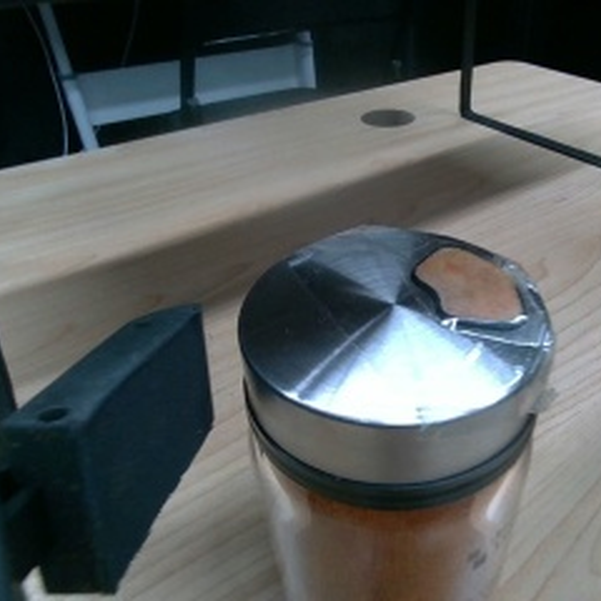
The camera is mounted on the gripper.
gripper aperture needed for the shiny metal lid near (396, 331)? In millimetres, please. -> approx. 34 millimetres
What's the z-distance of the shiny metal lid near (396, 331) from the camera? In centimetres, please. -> approx. 6 centimetres
